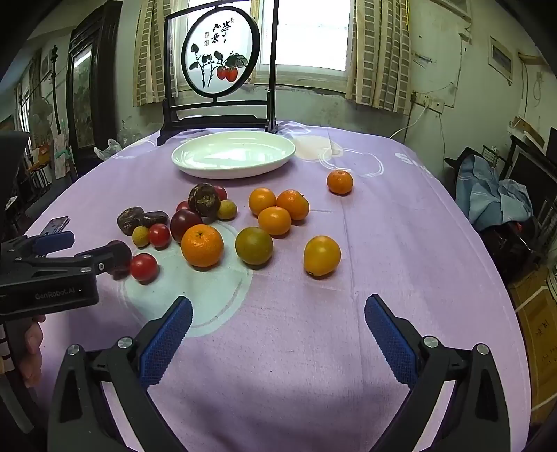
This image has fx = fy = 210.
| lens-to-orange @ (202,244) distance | 7.8 in |
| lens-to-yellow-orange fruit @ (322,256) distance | 7.9 in |
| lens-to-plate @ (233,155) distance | 17.2 in |
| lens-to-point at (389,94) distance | 29.5 in |
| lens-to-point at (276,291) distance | 7.8 in |
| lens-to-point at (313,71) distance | 35.4 in |
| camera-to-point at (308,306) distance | 7.4 in |
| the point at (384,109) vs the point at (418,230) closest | The point at (418,230) |
